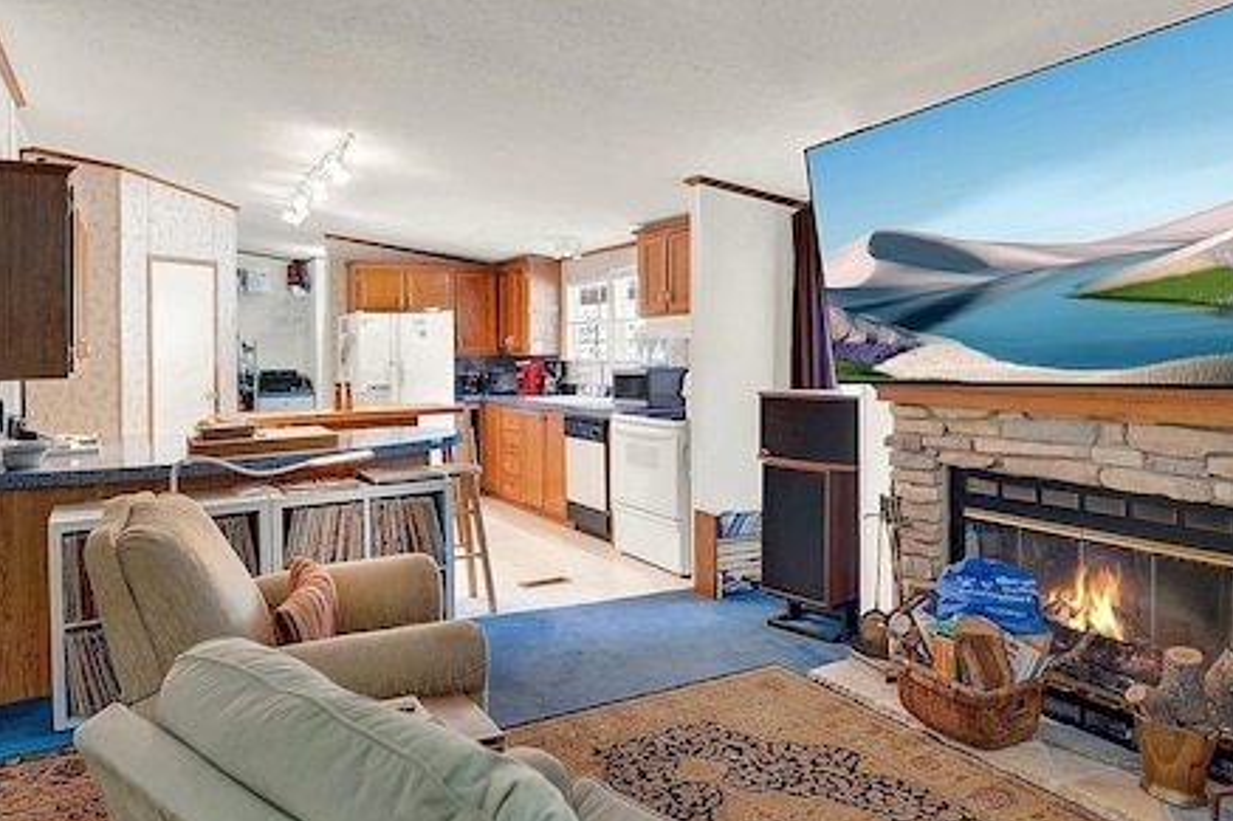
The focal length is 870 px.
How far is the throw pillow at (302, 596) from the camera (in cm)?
238.4
